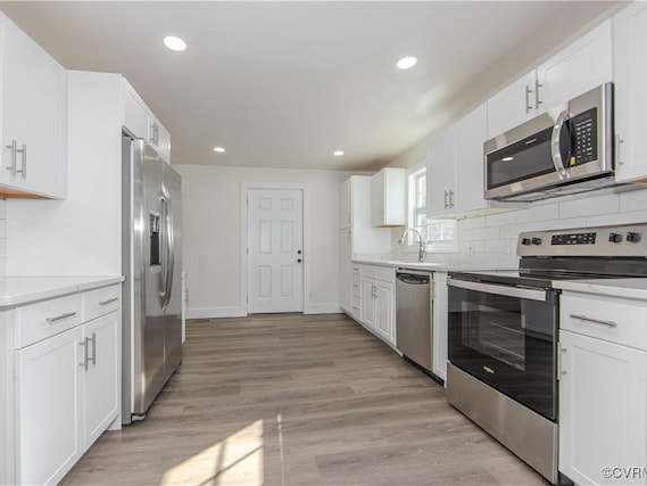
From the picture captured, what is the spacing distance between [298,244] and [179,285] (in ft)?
8.92

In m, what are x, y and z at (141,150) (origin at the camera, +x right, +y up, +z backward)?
(-1.13, 0.57, -1.89)

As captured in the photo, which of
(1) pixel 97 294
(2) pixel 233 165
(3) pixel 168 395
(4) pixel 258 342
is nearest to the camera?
(1) pixel 97 294

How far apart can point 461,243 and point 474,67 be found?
1470mm

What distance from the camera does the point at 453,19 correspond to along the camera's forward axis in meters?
1.83

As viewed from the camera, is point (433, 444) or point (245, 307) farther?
point (245, 307)

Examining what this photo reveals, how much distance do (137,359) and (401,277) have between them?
7.13 ft

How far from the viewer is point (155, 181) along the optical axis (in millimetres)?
2079

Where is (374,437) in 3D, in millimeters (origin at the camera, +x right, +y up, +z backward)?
(286, -1106, -1808)

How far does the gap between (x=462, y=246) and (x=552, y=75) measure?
5.10 ft

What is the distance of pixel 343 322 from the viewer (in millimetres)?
4563

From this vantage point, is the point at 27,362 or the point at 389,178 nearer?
the point at 27,362

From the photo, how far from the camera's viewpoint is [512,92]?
2.06 m

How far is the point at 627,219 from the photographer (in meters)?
1.70

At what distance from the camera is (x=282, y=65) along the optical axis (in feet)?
7.34

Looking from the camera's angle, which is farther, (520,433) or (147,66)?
(147,66)

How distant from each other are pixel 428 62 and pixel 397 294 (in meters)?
1.91

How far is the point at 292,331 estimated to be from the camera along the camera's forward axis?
13.3ft

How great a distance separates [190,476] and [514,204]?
254cm

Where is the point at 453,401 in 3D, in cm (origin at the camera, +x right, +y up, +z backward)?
(85, -105, -214)

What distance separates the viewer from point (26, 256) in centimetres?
174

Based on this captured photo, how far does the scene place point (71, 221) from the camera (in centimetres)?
178

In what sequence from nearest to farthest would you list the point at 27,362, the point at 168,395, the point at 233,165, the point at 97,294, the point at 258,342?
the point at 27,362 < the point at 97,294 < the point at 168,395 < the point at 258,342 < the point at 233,165
